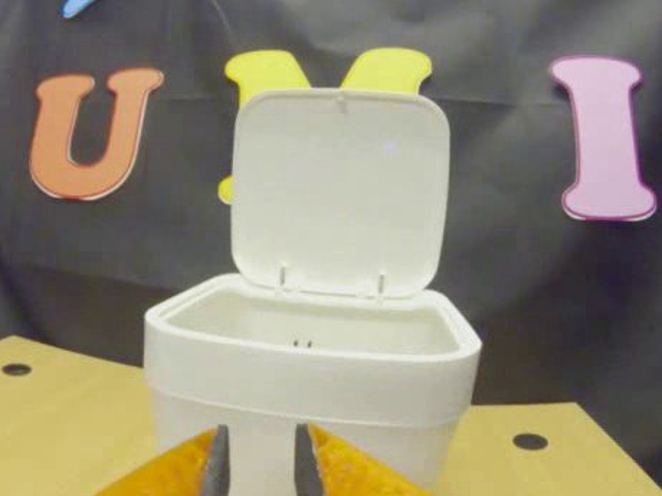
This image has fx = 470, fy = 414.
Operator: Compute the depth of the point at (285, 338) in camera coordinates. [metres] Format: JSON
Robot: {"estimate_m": 0.407}
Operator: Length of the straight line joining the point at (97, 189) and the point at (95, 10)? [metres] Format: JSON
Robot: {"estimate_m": 0.455}
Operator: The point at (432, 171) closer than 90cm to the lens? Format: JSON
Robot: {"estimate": true}
